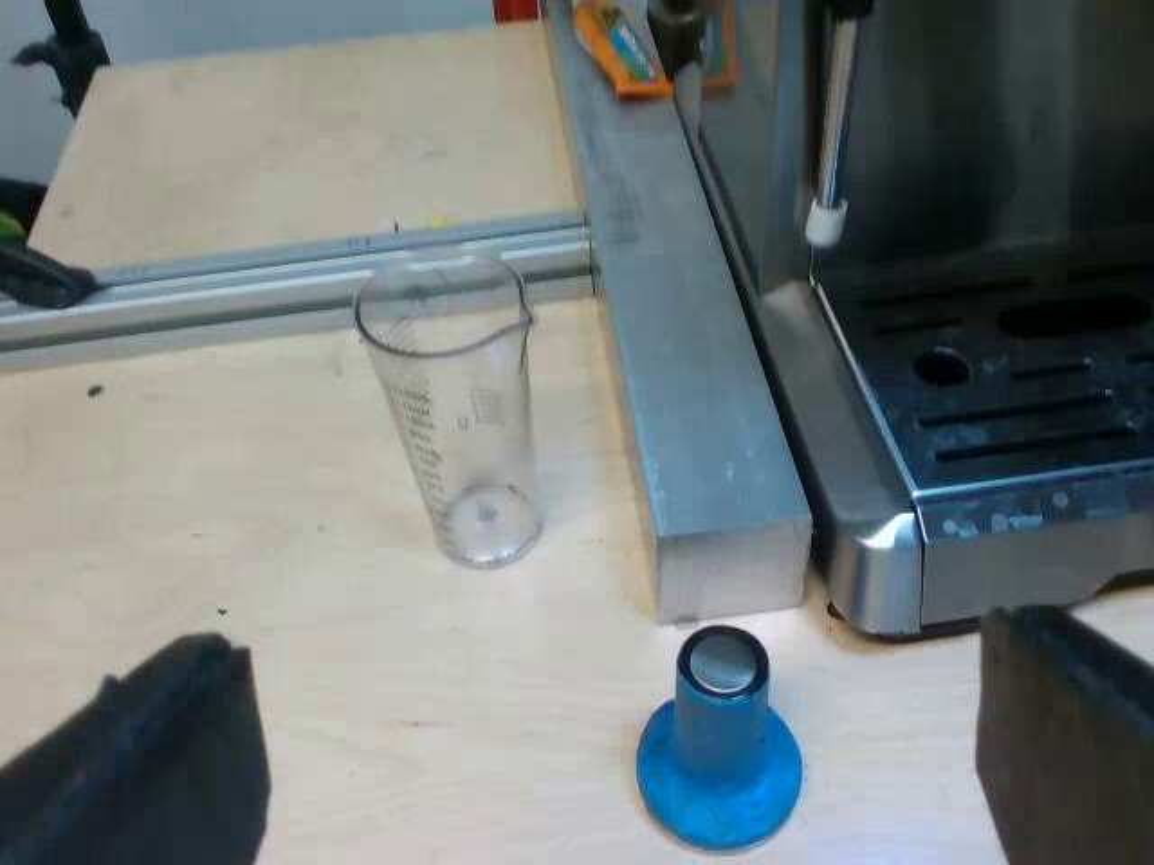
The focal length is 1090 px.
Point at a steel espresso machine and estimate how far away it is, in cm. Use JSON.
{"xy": [927, 175], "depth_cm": 39.6}
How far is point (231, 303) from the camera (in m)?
0.49
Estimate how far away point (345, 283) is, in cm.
49.5
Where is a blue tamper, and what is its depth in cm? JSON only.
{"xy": [718, 757], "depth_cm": 31.1}
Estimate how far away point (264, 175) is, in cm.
60.0
